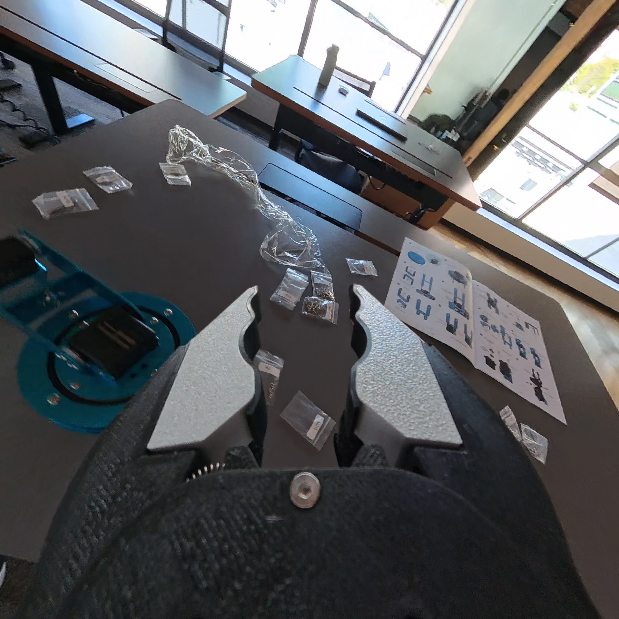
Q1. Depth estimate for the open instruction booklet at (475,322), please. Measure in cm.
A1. 56.8cm

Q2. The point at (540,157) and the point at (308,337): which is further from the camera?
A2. The point at (540,157)

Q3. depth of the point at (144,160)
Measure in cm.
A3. 46.3cm

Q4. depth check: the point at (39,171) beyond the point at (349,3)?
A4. Nope

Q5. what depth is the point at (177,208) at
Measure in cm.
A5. 43.1cm

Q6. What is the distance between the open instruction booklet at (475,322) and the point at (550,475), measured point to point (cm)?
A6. 28.3cm

